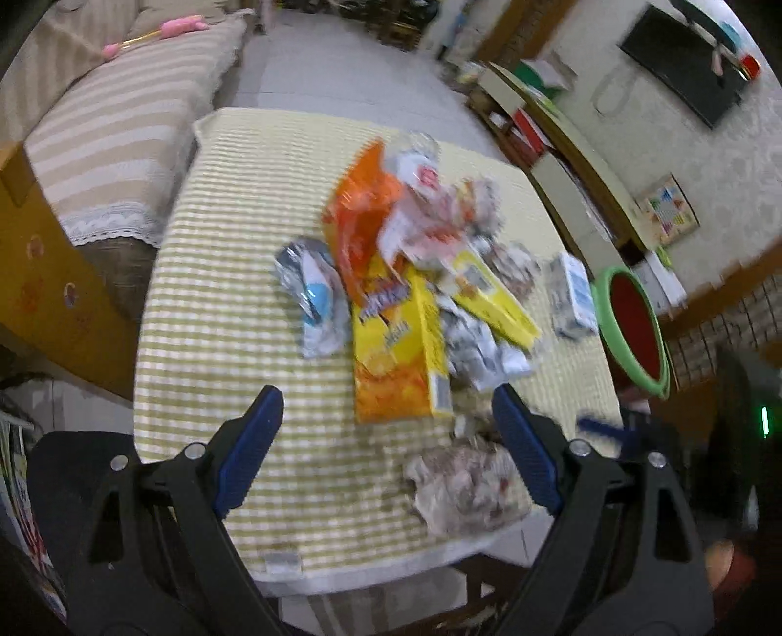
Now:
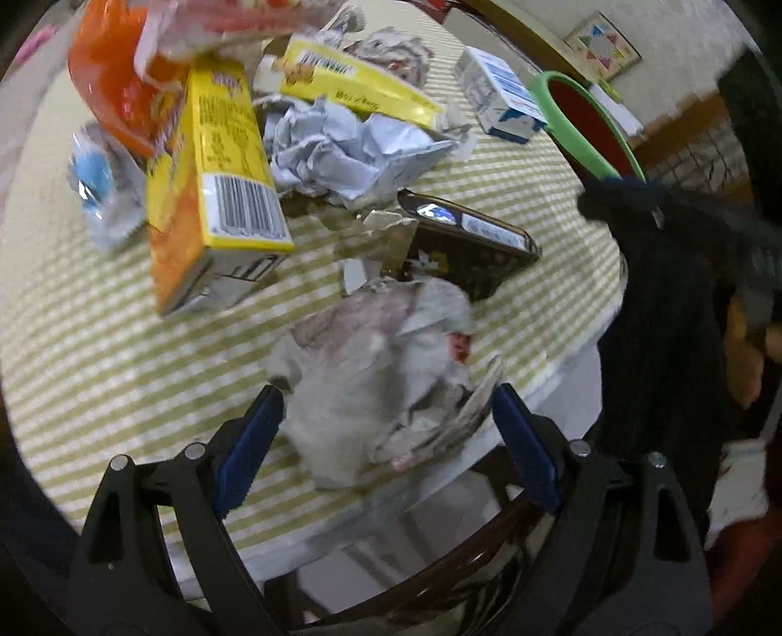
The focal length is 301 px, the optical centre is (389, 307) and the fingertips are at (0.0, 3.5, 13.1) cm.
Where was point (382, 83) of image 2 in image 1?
[508, 307]
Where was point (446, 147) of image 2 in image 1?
[533, 365]
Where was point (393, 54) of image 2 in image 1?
[518, 274]
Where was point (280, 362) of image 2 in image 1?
[414, 471]
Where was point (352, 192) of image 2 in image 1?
[480, 385]
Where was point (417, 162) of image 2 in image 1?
[517, 377]
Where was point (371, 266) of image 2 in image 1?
[469, 423]
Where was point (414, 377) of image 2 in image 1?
[478, 497]
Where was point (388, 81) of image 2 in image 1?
[511, 304]
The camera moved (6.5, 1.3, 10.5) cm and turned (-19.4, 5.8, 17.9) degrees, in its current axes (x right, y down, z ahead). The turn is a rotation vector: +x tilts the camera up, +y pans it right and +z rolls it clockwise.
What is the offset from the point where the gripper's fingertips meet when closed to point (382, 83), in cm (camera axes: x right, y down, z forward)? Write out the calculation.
In image 1: (508, 307)
Lens distortion: too large to triangulate
Estimated depth ≈ 13.0 cm
Right of the camera ≈ -0.4 cm
Down from the camera ≈ -12.1 cm
From the fingertips = (right, down, depth) - fingertips = (-0.4, -12.1, 13.0) - (0.0, 3.5, 13.1) = (-0.4, -15.6, -0.1) cm
Is that point where the fingertips would close? no
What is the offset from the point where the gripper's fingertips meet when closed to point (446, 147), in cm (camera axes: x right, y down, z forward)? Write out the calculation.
In image 1: (533, 365)
Lens distortion: too large to triangulate
Estimated depth ≈ 11.7 cm
Right of the camera ≈ 2.5 cm
Down from the camera ≈ -7.0 cm
From the fingertips = (right, down, depth) - fingertips = (2.5, -7.0, 11.7) - (0.0, 3.5, 13.1) = (2.5, -10.5, -1.4) cm
Is that point where the fingertips would close? no
